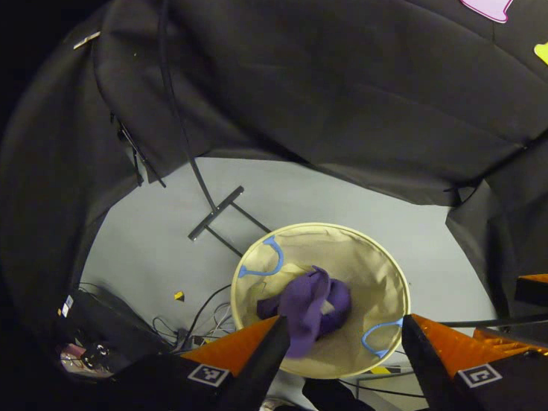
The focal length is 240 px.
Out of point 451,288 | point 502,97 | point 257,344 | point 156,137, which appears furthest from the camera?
point 156,137

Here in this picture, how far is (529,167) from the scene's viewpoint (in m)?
0.488

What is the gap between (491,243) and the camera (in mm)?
678

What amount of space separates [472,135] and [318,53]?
1.887 feet

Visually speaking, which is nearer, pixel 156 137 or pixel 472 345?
pixel 472 345

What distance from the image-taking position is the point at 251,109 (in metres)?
0.756

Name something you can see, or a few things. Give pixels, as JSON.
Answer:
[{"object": "hamper", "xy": [391, 264]}]

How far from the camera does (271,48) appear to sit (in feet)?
1.750

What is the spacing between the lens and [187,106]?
0.772 meters

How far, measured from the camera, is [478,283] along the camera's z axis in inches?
27.76

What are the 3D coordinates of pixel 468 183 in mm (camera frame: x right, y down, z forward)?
(784, -112, 731)

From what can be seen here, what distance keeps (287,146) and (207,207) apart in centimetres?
41.4

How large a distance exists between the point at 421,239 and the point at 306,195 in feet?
1.664

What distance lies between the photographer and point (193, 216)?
0.926 metres

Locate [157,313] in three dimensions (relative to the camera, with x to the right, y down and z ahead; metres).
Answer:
(-0.444, 0.406, 0.686)

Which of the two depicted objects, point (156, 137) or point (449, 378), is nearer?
point (449, 378)

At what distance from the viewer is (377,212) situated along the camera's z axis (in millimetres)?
865

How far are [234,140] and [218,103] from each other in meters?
0.188
